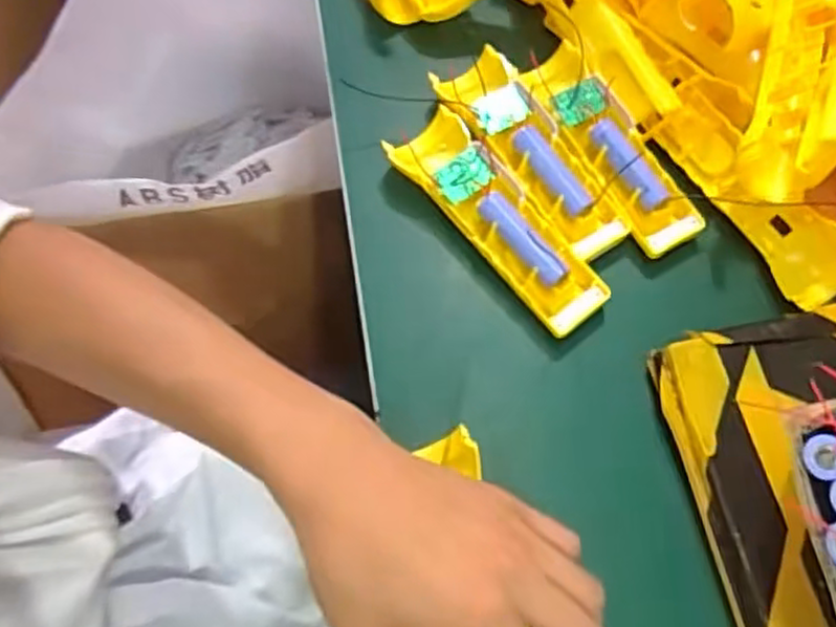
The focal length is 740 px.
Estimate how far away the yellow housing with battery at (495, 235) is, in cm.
44.1
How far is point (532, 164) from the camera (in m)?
0.454
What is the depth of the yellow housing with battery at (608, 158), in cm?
47.7
